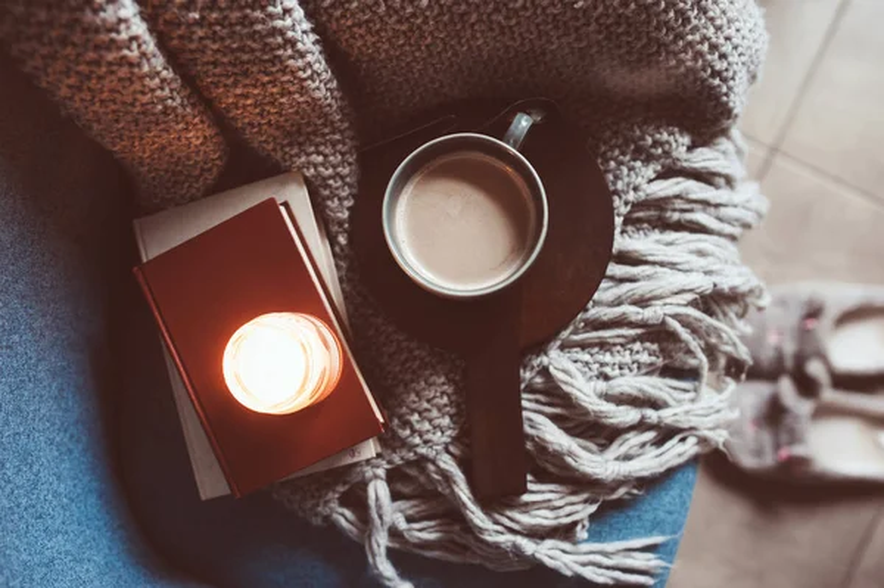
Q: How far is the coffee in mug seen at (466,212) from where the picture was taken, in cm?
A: approx. 76.5 centimetres
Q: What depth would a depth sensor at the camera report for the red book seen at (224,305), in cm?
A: approx. 75.7 centimetres
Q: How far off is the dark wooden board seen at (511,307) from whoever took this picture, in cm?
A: approx. 77.2 centimetres
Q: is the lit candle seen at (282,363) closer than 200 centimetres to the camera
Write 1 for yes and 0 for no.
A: 1
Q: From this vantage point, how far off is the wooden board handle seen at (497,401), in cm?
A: approx. 77.8 centimetres
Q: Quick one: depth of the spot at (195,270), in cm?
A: approx. 75.4 centimetres
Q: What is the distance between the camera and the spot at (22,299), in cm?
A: approx. 73.4 centimetres
